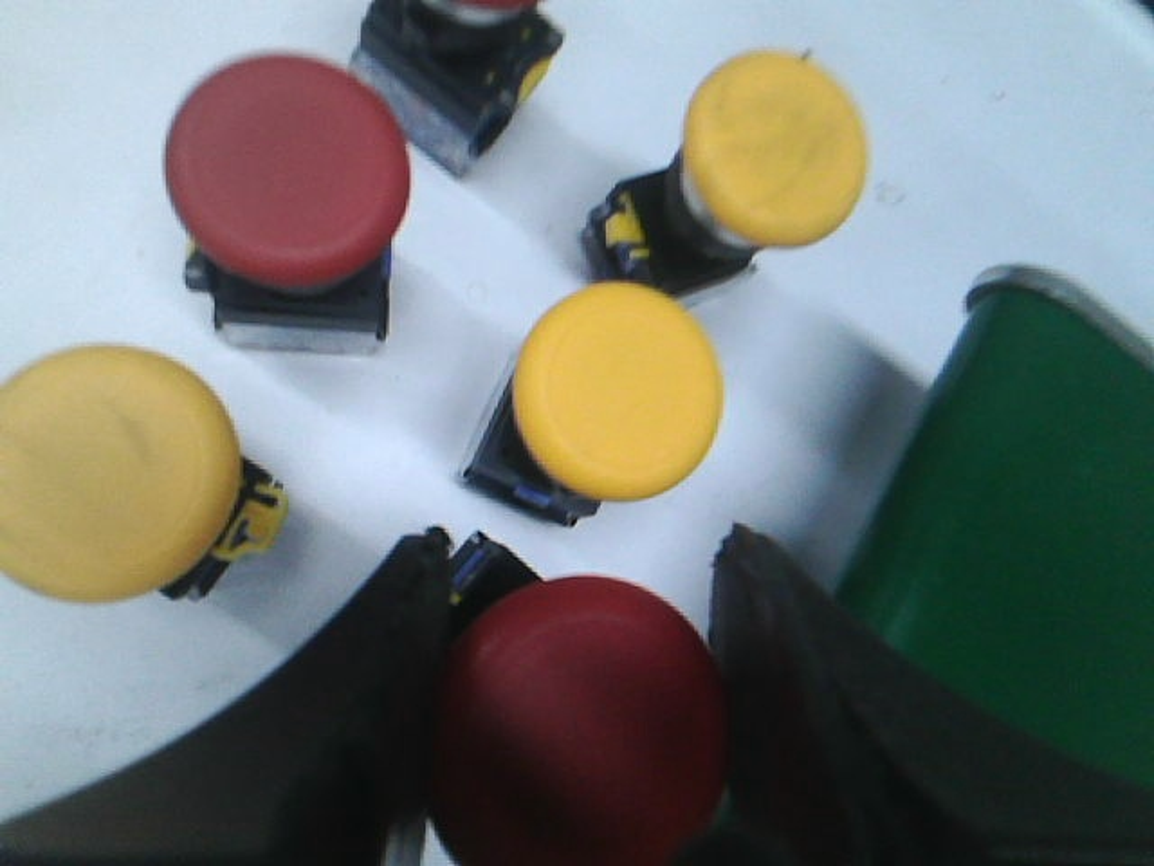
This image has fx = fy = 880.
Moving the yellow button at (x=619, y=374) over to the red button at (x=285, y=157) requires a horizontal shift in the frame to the left.
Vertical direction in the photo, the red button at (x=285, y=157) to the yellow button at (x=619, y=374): down.
